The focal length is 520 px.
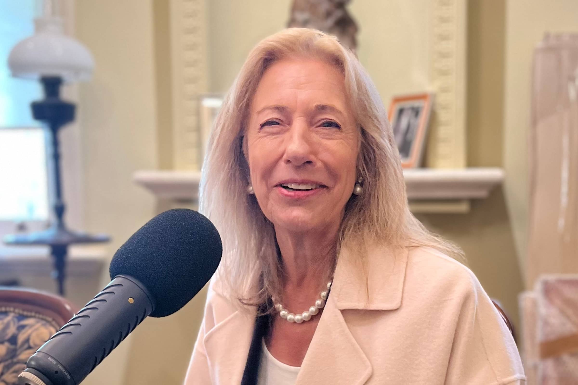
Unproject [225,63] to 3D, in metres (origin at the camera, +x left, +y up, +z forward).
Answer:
(0.31, 0.64, 2.56)

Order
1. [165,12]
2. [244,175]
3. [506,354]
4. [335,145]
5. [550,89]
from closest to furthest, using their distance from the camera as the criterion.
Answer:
[506,354] < [335,145] < [244,175] < [550,89] < [165,12]

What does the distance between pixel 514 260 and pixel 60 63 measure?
6.93 ft

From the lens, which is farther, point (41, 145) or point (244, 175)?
point (41, 145)

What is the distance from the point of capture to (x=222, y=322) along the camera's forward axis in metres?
1.12

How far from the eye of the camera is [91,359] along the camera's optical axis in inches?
21.0

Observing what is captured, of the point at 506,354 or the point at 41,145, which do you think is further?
the point at 41,145

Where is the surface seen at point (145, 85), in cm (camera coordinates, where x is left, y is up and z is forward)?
(71, 53, 256)

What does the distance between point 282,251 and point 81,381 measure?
0.66 m

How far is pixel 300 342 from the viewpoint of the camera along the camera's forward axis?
1.05 m

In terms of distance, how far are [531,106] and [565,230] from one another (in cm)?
51

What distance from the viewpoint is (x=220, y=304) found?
1.16 m

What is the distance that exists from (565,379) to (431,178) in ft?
2.89

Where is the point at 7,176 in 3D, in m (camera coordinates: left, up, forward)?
(1.54, 0.09, 2.83)

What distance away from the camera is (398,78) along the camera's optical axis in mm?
2377

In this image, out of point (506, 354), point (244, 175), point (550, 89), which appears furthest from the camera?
point (550, 89)

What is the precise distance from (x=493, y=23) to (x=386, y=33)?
0.46 meters

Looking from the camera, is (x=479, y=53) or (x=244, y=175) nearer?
(x=244, y=175)

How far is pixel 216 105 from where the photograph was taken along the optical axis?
245cm

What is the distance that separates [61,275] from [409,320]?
188 centimetres

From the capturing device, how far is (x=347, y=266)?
1014 millimetres

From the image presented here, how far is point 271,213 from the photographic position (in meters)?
1.04

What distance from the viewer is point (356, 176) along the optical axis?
3.60 ft
